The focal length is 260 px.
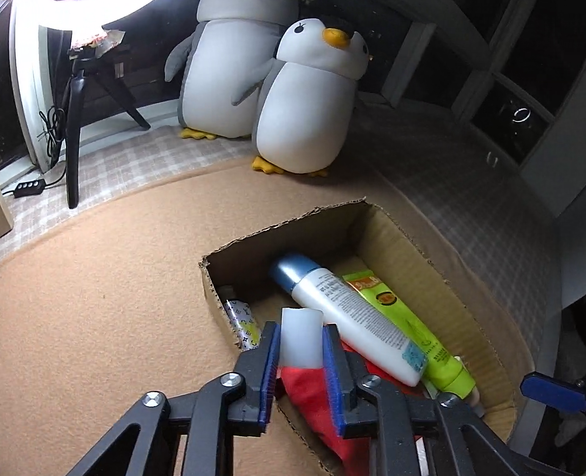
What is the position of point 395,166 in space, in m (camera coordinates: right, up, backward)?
(0.191, 0.138, -0.451)

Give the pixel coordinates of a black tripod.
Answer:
[77, 113]

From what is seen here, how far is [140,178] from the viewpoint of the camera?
0.952ft

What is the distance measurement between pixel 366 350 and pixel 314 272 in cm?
7.3

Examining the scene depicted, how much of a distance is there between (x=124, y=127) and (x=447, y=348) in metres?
0.550

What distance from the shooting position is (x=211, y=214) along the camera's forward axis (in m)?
0.274

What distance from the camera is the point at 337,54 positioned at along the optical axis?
0.225 metres

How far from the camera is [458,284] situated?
0.964ft

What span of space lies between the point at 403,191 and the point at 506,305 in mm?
259

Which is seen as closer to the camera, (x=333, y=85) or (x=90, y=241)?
(x=90, y=241)

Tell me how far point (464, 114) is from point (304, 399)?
155.8 centimetres

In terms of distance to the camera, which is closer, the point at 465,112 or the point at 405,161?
the point at 405,161

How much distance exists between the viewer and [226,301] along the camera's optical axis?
188 mm

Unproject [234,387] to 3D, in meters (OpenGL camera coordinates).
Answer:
(-0.019, -0.046, -0.069)

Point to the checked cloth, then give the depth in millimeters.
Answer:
[138,159], 314 millimeters

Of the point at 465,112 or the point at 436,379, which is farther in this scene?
the point at 465,112

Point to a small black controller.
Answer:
[29,187]

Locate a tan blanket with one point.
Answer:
[67,311]

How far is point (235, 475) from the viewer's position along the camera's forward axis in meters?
0.125

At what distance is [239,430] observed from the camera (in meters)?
0.059

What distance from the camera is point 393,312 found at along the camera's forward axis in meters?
0.209

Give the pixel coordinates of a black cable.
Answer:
[52, 121]
